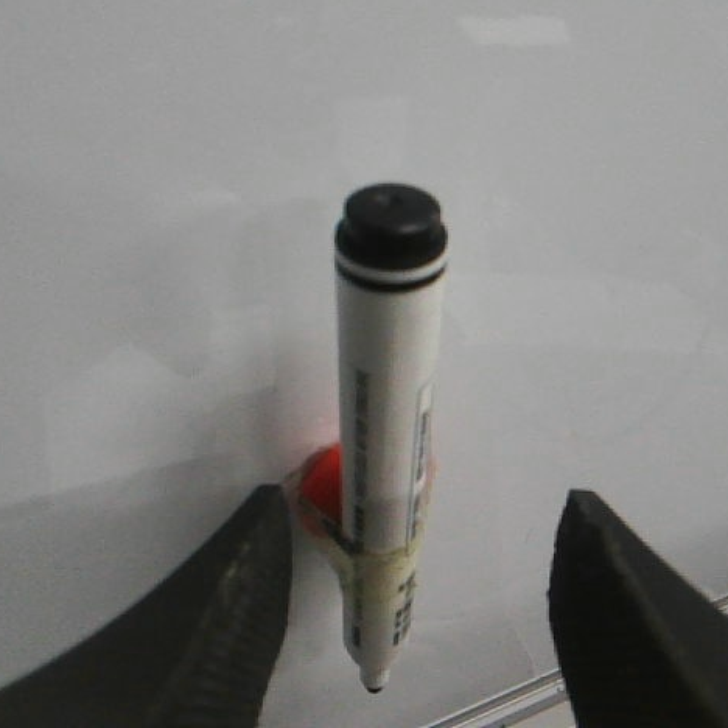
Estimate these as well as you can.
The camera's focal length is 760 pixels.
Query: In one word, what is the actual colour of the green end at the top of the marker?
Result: Black
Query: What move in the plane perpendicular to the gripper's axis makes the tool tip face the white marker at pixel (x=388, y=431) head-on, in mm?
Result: Left by 6 mm, up by 16 mm
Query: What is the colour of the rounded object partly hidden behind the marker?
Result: Bright red or orange-red
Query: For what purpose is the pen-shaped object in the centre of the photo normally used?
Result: Writing or drawing
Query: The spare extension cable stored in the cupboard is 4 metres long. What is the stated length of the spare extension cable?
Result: The spare extension cable is 4 metres long.
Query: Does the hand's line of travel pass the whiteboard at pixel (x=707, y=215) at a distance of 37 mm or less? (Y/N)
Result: N
